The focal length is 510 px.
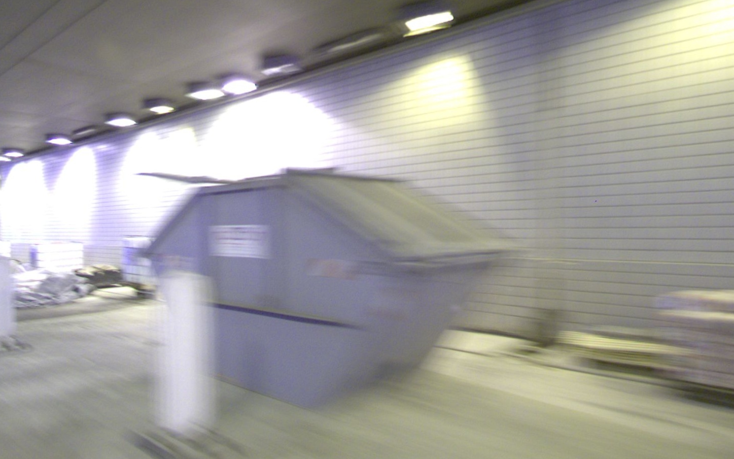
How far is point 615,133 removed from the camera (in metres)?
5.99

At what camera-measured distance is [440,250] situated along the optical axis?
11.7 ft

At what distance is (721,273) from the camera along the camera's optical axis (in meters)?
5.23

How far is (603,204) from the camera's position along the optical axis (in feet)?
19.9

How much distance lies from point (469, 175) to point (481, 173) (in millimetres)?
176

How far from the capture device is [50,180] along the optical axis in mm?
17845

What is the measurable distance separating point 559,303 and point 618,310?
668mm

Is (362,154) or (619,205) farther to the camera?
(362,154)

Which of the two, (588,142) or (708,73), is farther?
(588,142)

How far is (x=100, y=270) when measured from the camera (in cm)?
1348

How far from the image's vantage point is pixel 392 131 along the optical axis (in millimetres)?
8189

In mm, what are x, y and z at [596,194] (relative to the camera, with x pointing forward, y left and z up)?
(6157, -2776, 413)

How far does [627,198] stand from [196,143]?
9.46 meters

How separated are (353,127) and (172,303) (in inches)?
210

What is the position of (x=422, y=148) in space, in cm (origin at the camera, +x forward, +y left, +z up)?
(780, -86, 122)

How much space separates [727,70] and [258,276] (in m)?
5.17

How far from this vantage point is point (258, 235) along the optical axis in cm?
454

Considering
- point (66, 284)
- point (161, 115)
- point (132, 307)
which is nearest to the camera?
point (132, 307)

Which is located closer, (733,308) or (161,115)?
(733,308)

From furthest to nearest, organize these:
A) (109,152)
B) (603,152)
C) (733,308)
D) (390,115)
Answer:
(109,152) > (390,115) > (603,152) > (733,308)

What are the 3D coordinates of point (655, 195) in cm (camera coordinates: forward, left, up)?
(572, -324, 37)

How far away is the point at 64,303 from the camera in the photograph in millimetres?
10637

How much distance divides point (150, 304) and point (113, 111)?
5142mm
